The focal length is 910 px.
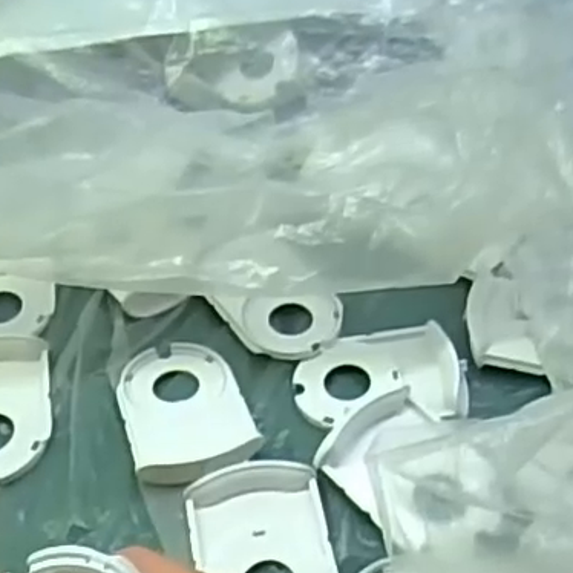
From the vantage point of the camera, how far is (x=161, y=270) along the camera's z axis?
433mm

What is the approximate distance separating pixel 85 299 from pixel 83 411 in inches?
3.11

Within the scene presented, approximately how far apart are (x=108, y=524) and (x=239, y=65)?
306 mm

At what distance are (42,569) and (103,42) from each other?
1.109 ft

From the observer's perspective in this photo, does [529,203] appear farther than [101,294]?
No

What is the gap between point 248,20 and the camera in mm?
558

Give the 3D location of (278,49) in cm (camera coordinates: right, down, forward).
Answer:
(-0.5, -14.7, 56.6)

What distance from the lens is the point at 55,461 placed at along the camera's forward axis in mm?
424

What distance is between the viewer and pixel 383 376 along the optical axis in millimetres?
454

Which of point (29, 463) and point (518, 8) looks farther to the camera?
point (518, 8)

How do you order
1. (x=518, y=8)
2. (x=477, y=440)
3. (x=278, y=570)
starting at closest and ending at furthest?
1. (x=477, y=440)
2. (x=278, y=570)
3. (x=518, y=8)

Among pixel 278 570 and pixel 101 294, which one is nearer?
pixel 278 570

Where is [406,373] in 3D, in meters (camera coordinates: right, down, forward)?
(0.060, 0.043, 0.454)

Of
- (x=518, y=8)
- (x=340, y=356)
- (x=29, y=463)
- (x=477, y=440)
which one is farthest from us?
(x=518, y=8)

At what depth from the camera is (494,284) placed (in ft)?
1.57

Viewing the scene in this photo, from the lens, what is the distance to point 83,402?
0.45m

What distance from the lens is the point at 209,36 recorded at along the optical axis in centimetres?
53.7

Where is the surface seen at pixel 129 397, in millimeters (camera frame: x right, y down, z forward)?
(-77, 55, 448)

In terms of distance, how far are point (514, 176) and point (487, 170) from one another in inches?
0.52

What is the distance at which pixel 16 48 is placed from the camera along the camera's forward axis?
513 millimetres

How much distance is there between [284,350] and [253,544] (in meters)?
0.11

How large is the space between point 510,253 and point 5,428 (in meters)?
0.28

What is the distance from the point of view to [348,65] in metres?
0.56
